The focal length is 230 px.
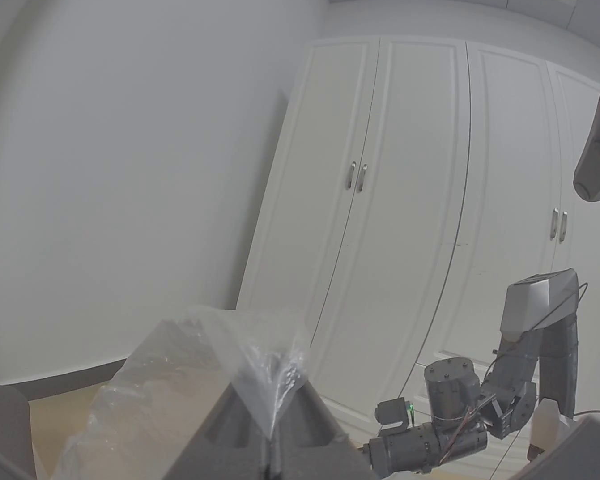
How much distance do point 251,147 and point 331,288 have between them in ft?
2.696

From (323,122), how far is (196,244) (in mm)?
789

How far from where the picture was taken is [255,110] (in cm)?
110.1

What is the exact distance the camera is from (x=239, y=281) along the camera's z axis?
139.8 centimetres

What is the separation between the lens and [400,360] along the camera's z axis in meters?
0.773

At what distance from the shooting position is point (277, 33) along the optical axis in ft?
3.449

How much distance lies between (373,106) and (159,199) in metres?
0.930

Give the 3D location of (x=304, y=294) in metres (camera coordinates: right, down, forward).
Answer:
(0.022, 0.220, 0.933)

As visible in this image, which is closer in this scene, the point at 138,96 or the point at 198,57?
the point at 138,96

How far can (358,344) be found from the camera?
0.838 meters

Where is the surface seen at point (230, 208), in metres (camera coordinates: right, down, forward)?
(-0.355, -0.161, 1.143)

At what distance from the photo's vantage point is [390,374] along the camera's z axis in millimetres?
780

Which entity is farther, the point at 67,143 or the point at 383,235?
the point at 383,235

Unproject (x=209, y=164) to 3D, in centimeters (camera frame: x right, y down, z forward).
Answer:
(-39.1, -33.4, 93.6)

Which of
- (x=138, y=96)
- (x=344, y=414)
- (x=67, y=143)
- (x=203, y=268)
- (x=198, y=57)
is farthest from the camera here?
(x=203, y=268)

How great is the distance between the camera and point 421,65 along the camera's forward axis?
31.01 inches

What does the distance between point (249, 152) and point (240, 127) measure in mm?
149

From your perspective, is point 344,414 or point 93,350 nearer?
point 93,350

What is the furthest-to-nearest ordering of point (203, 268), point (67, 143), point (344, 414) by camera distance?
point (203, 268), point (344, 414), point (67, 143)

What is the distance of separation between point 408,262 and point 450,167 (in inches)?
14.90

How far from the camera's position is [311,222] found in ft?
3.096

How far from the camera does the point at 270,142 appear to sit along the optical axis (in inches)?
51.43

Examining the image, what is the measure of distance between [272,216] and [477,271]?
825 mm
